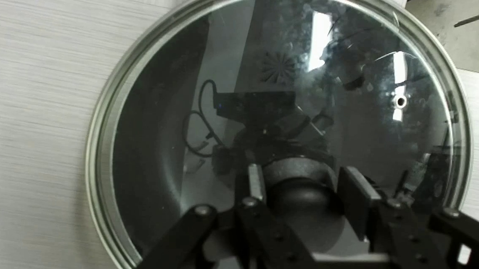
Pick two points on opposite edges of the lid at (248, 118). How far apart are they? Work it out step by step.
Real size ≈ 25.6 cm
Edge pixels: (88, 150), (457, 78)
Size in pixels = √((457 - 88)² + (150 - 78)²) = 376 px
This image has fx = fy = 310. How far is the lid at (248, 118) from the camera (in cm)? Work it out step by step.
Depth = focal length · real size / size in pixels = 310 · 25.6 / 376 = 21.1 cm
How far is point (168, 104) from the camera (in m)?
0.22
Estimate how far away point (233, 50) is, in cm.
21.3
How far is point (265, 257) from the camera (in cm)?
9.3
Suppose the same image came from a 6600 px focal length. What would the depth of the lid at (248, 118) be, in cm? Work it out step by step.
Depth = focal length · real size / size in pixels = 6600 · 25.6 / 376 = 449.4 cm
